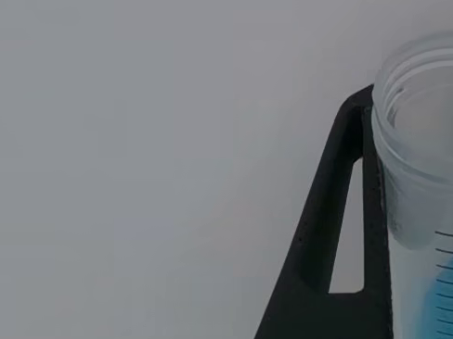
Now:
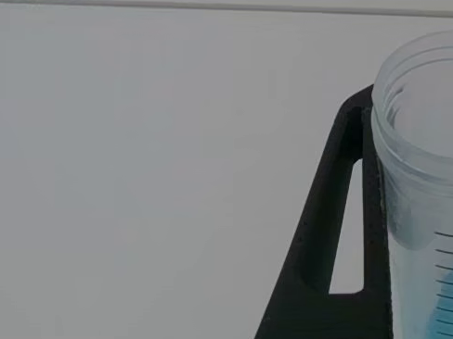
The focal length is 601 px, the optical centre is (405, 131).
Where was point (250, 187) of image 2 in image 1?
[126, 44]
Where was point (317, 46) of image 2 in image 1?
out of view
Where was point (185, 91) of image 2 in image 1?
out of view
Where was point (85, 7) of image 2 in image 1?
out of view
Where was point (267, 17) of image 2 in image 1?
out of view
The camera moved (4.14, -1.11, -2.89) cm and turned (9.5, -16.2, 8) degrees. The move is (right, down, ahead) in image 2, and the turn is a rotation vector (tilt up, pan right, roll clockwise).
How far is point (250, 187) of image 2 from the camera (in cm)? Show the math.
Same point in image 1: (126, 44)
Lens distortion: small
Corrected for the turn = (126, 44) rotated by (-9.5, 16.2, -8) degrees = (312, 172)
Disparity in x = 312 − 250 = 62 px
Pixels from centre = 312 − 405 = -93 px
Depth = (focal length × move right − pixels from centre × move ahead) ÷ disparity = (601 × 4.14 − (-93) × (-2.89)) ÷ 62 = (2488.14 − 268.77) ÷ 62 = 2219.37 ÷ 62 = 35.8 cm
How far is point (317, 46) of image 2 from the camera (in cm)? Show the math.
Same point in image 1: out of view, so can't triangulate
Depth by eye ≈ 40.4 cm
